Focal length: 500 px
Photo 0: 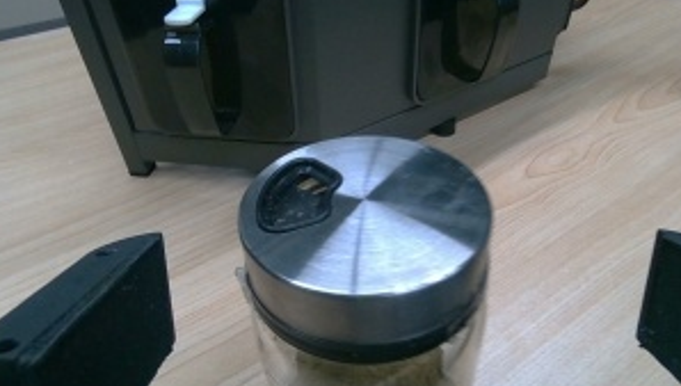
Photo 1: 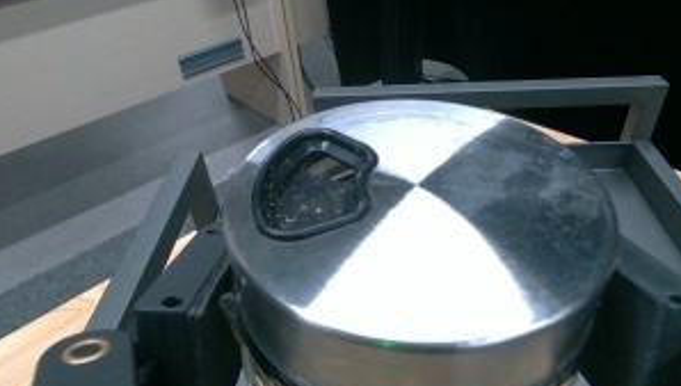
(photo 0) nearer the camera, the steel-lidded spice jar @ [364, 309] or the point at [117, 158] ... the steel-lidded spice jar @ [364, 309]
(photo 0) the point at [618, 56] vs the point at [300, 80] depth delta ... 19 cm
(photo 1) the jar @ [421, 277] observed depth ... 6 cm
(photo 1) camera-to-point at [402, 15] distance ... 152 cm
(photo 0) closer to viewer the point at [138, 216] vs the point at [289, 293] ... the point at [289, 293]
